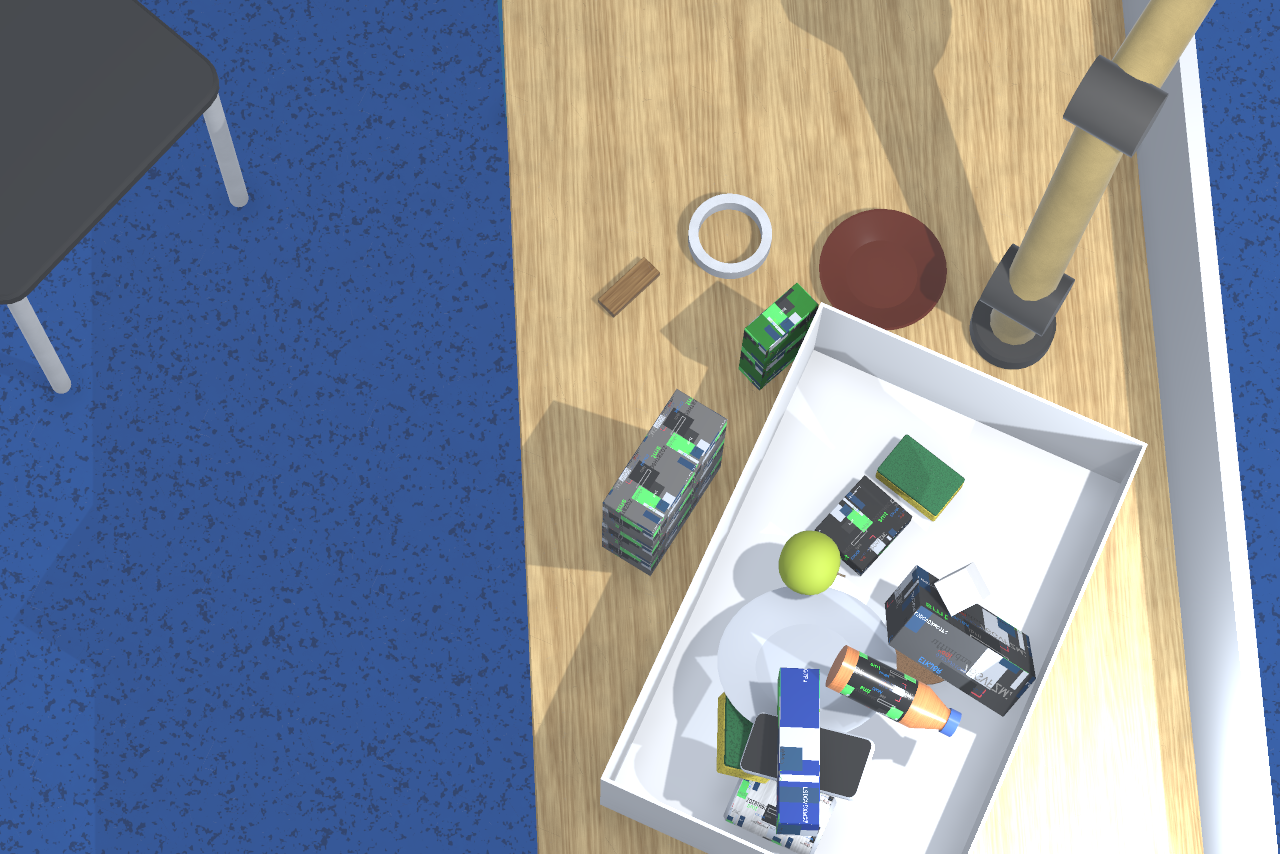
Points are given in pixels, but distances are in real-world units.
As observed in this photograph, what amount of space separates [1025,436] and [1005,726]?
1.119 ft

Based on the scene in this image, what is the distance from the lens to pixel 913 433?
393.7 centimetres

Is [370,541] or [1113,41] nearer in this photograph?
[1113,41]

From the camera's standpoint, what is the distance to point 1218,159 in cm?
499.8

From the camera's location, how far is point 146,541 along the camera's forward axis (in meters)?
4.817

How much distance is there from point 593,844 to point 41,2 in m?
1.491

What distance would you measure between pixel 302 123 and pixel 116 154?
0.550m

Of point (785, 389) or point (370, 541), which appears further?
point (370, 541)

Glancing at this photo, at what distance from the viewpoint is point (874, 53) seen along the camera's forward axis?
406.9 cm

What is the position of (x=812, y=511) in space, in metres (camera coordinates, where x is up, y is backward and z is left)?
(-0.098, -3.910, -0.201)

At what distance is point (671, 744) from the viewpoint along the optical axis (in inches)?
150.90

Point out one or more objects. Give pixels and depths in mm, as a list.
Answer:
- cube (962,588): 3728 mm

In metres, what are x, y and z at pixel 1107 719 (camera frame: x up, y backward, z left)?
(-0.336, -3.851, -0.536)

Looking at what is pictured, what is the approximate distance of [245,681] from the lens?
15.628 feet

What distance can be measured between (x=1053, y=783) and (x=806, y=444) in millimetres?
486

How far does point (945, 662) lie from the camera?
12.285ft

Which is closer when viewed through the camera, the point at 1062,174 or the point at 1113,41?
the point at 1062,174

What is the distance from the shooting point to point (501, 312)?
4.917 metres
